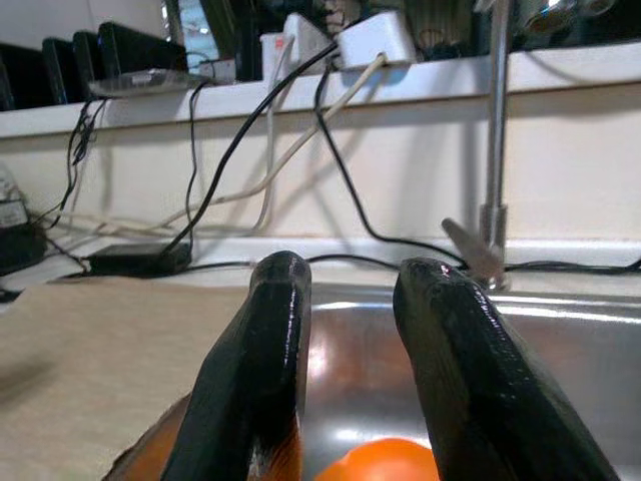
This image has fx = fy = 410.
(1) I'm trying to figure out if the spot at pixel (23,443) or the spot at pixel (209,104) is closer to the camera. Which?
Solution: I'd say the spot at pixel (23,443).
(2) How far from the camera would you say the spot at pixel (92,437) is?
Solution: The spot at pixel (92,437) sits about 230 millimetres away.
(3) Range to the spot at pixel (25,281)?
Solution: Depth: 528 millimetres.
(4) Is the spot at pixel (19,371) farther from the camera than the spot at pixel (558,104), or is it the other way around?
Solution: The spot at pixel (558,104), it's more distant.
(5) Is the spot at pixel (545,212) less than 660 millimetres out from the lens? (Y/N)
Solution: Y
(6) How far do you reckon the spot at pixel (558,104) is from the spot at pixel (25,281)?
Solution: My estimate is 664 millimetres.
